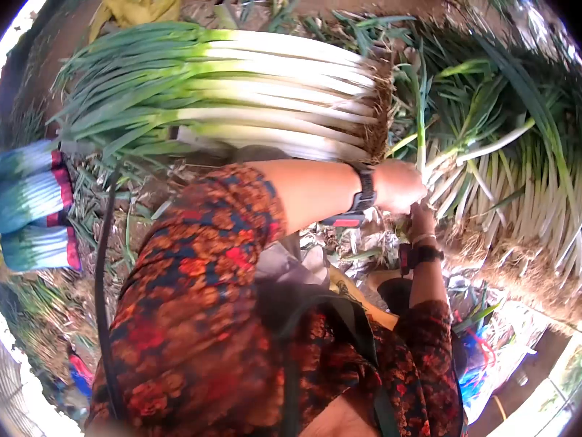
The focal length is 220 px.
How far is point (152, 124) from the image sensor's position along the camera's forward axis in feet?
1.186

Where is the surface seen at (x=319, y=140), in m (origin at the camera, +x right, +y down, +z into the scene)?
(0.054, -0.147, 0.406)

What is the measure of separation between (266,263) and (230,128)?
0.843 feet

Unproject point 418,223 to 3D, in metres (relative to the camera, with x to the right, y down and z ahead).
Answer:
(0.295, 0.009, 0.458)

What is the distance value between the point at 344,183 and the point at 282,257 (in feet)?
0.476

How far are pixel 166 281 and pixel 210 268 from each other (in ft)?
0.116

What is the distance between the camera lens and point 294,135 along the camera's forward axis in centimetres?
40.3

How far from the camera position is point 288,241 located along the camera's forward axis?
33.2 centimetres

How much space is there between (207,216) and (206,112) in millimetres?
297

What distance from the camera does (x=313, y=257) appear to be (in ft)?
1.370

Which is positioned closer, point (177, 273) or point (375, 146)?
point (177, 273)

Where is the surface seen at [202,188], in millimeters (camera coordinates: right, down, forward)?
(-81, -28, 194)

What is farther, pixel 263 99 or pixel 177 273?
pixel 263 99

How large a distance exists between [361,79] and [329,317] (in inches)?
16.25

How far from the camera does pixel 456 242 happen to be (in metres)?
0.616

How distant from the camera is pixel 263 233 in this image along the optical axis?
23.0cm

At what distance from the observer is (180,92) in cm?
35.3

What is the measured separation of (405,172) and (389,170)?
0.033m

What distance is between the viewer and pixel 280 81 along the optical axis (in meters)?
0.370

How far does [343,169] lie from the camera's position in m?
0.259
